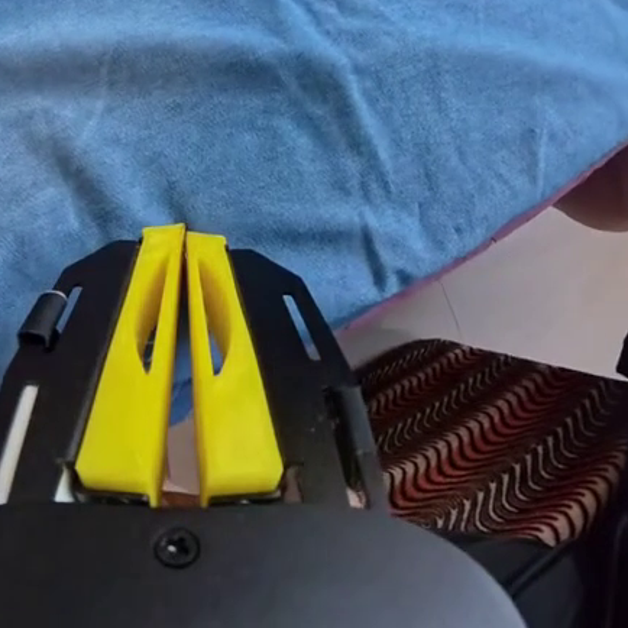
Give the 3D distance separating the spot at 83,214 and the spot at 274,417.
14.6 cm
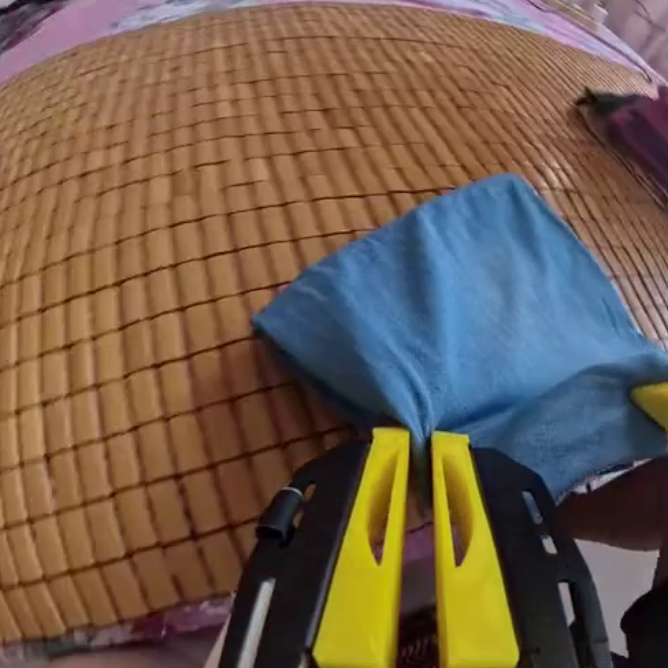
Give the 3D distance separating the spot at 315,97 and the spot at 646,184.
50.3 cm
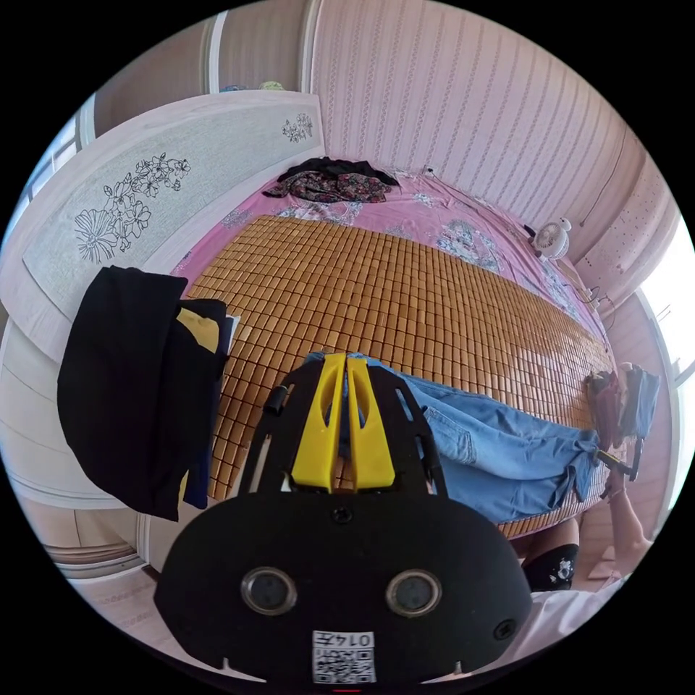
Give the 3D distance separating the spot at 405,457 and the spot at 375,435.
1.5 cm
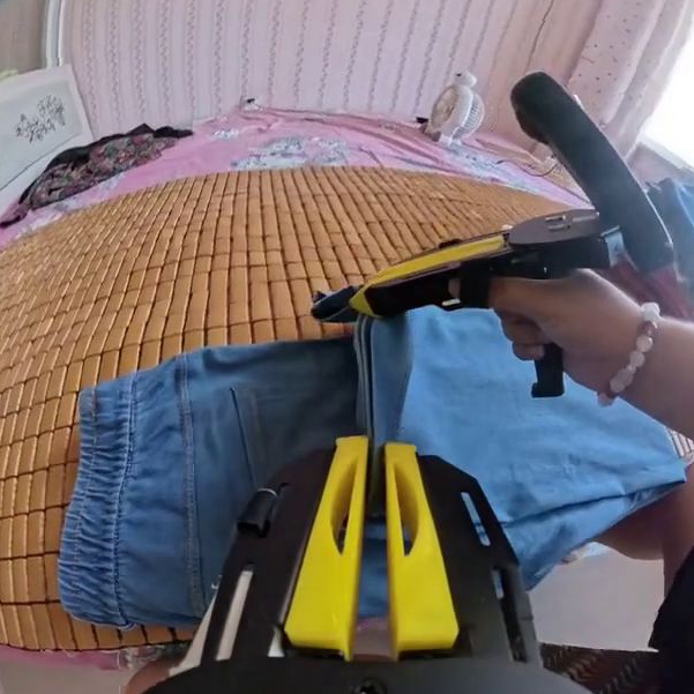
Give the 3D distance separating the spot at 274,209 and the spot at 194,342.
35.9 cm
